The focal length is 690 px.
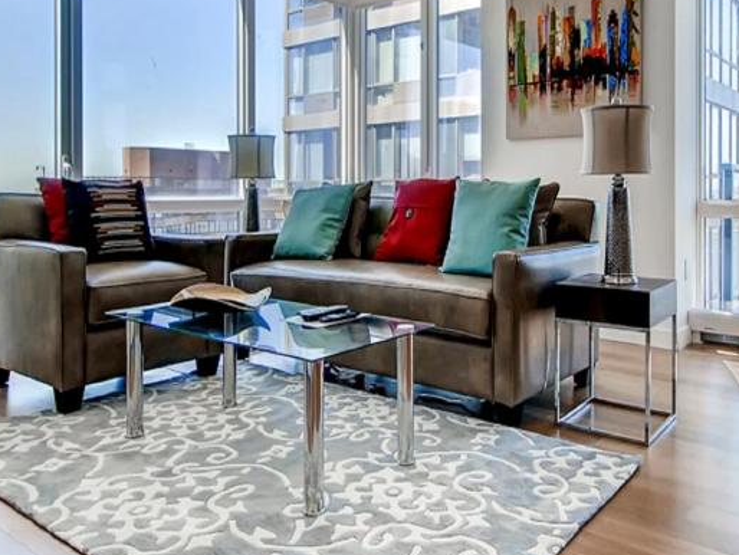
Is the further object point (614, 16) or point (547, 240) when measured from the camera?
point (614, 16)

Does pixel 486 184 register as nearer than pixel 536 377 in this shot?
No

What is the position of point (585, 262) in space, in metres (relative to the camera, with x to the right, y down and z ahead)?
(0.97, -0.07, 2.97)

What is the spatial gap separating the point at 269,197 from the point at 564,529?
13.7ft

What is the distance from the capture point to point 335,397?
305 cm

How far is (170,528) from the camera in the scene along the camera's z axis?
1.96 metres

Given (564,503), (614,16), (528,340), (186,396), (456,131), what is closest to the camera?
(564,503)

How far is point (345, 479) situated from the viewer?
7.21 feet

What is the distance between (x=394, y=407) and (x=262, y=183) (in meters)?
3.02

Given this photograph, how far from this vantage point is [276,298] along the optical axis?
338cm

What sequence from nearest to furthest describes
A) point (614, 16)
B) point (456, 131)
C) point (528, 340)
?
point (528, 340) < point (614, 16) < point (456, 131)

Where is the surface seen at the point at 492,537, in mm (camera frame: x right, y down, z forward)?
(324, 648, 1830)

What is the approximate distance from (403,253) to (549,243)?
75 centimetres

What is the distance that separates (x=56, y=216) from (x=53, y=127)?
1019 mm

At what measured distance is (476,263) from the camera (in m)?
2.97

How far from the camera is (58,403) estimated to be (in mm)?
2927

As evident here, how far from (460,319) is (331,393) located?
77 centimetres

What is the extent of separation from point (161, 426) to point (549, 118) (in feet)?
9.24

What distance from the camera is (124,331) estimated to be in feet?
9.81

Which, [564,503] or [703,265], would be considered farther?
[703,265]

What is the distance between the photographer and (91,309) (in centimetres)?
288

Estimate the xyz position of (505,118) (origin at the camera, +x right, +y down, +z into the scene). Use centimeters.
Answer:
(92, -107, 442)

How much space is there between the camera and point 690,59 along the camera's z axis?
372 centimetres
